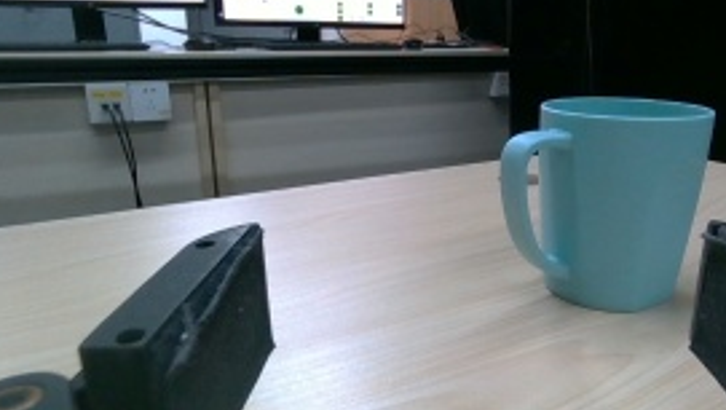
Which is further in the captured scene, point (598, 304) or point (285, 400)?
point (598, 304)

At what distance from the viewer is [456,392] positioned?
0.23 m

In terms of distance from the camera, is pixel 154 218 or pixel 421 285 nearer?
pixel 421 285

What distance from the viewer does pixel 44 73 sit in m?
1.03

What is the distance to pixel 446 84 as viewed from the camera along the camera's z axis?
1627mm

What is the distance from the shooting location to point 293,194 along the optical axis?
52.5 cm

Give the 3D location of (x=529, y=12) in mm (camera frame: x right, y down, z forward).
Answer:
(456, -527, 1555)

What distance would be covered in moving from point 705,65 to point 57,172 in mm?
1399

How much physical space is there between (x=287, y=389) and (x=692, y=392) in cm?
16.2

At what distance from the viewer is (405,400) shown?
223 mm

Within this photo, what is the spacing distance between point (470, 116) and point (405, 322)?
1.47 metres

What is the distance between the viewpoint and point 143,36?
172.4cm

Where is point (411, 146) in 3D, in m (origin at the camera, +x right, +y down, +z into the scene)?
(0.141, -0.166, 1.644)

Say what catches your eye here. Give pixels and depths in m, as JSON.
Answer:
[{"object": "teal mug", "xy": [620, 199], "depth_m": 0.262}]

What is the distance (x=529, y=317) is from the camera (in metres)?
0.28

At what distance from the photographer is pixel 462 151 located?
1.71 meters

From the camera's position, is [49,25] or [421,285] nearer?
[421,285]

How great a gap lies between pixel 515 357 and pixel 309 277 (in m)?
0.14
